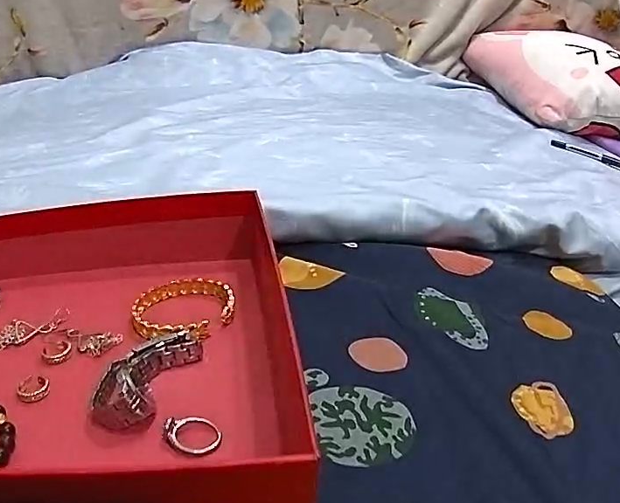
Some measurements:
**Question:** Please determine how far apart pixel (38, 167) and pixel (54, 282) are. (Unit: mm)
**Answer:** roughly 196 millimetres

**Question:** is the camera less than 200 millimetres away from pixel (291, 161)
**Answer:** no

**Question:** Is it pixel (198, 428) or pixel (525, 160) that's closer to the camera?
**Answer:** pixel (198, 428)

